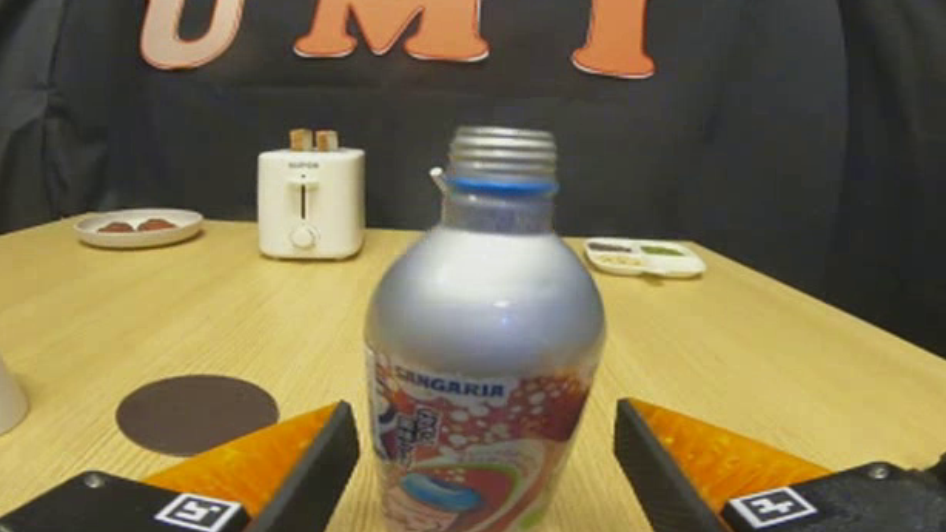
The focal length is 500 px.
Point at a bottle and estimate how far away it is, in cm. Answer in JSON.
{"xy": [487, 315], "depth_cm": 13.0}
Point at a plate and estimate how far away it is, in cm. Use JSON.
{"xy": [185, 230], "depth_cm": 64.6}
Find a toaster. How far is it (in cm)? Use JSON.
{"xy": [308, 173], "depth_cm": 59.0}
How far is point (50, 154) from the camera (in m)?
0.721
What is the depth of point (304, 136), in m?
0.663
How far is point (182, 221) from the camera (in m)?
0.725
